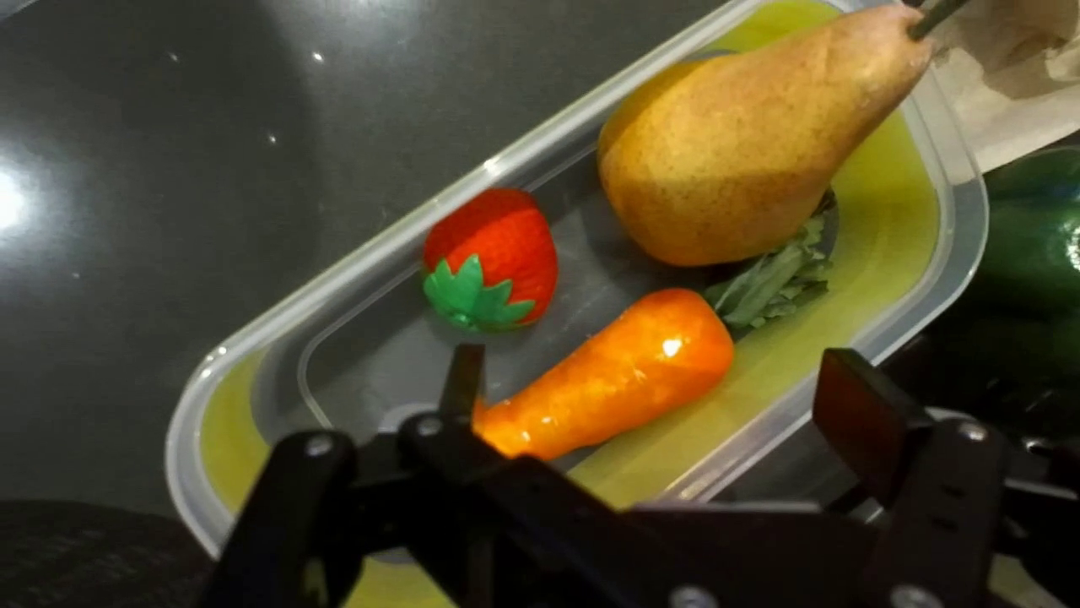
**Question:** Which is nearer to us in this shot, the pear at column 742, row 152 or the green leafy tuft at column 773, row 283? Tell me briefly.
**Answer:** The pear, I think.

**Question:** Find the true width of the pear at column 742, row 152. Tell me briefly.
**Answer:** Roughly 51 mm.

